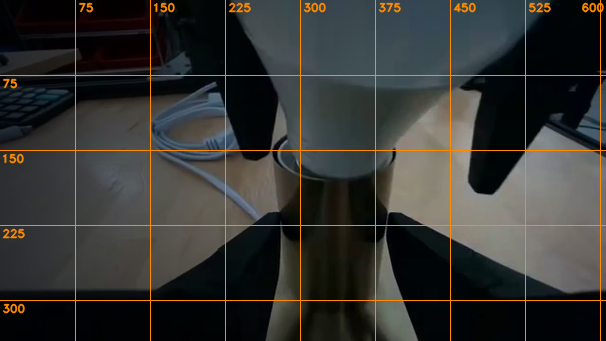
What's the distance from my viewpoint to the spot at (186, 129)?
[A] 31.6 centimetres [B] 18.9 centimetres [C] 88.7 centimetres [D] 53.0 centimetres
[A]
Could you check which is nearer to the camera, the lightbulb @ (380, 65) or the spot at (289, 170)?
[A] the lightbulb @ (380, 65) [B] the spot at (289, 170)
[A]
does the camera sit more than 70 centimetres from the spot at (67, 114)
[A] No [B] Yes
[A]
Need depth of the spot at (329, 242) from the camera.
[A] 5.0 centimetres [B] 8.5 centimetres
[B]
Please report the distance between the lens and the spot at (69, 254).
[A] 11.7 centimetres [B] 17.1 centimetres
[B]
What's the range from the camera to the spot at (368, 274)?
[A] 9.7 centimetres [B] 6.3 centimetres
[A]
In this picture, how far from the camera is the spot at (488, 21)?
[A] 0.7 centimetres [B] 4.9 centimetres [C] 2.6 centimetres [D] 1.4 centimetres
[B]
